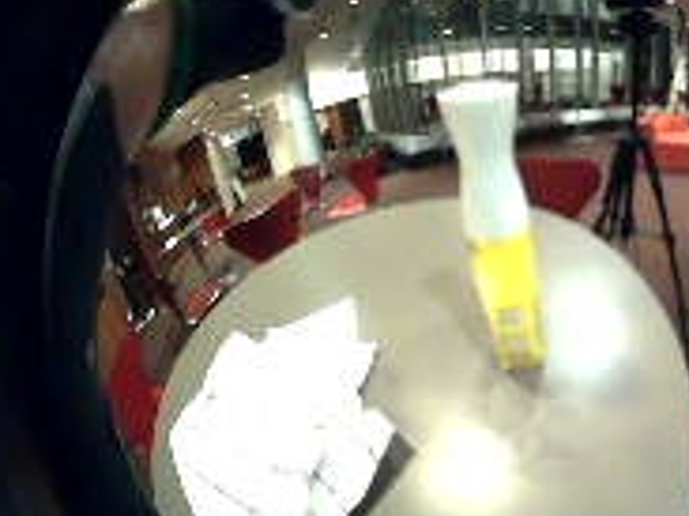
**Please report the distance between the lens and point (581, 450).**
about 143 mm

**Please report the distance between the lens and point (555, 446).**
about 160 mm

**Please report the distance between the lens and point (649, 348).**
about 158 mm

